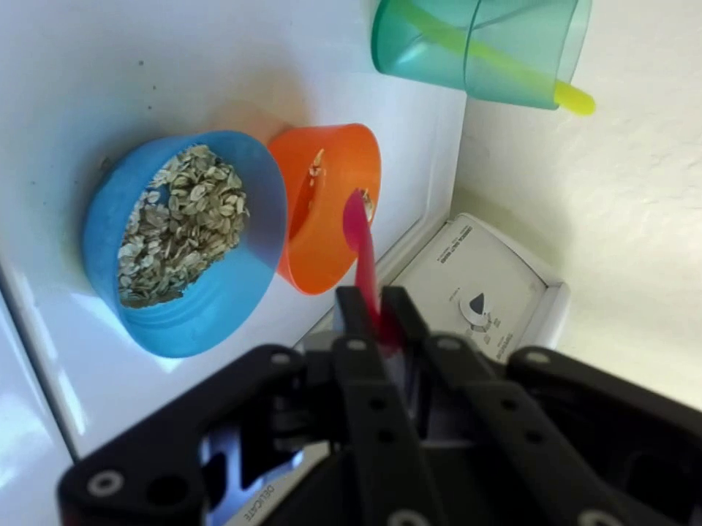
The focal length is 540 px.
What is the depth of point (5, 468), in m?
0.27
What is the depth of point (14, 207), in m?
0.23
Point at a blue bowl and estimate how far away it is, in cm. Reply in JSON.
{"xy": [177, 327], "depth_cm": 30.0}
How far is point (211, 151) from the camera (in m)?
0.29
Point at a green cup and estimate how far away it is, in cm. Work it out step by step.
Location: (492, 48)
Edges: (372, 54), (579, 54)
Size in pixels = 579 - 372 = 207 px
True size ≈ 15.2 cm
Distance from the camera = focal length * true size / size in pixels = 540 * 15.2 / 207 = 39.7 cm
